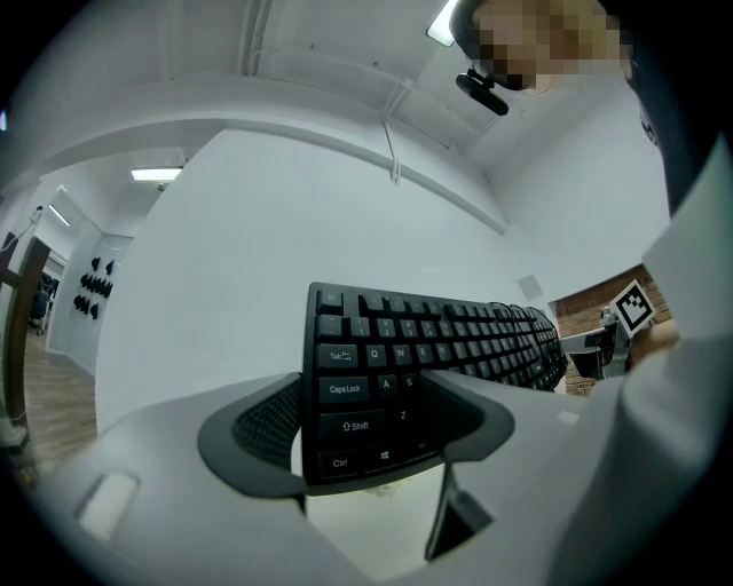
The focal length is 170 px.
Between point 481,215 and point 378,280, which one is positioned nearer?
point 378,280

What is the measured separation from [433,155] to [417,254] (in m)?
1.22

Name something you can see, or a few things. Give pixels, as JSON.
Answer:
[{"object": "keyboard", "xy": [377, 385]}]

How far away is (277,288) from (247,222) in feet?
0.86

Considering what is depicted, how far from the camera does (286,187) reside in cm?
60.2

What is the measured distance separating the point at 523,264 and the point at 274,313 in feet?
6.01

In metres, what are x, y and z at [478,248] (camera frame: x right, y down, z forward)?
(0.779, -0.285, 1.040)

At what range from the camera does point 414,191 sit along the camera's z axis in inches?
37.20

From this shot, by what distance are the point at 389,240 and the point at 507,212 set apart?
179.8 cm

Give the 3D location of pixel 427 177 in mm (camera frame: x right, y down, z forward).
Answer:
(422, -748, 990)

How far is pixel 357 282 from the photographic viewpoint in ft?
1.92

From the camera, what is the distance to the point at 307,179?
65.6 cm

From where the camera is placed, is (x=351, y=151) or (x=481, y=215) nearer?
(x=351, y=151)

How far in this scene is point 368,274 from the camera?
2.004 ft

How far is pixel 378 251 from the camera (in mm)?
666

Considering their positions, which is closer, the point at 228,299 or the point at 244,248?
the point at 228,299

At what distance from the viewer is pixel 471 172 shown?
5.144ft

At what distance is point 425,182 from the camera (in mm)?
1012
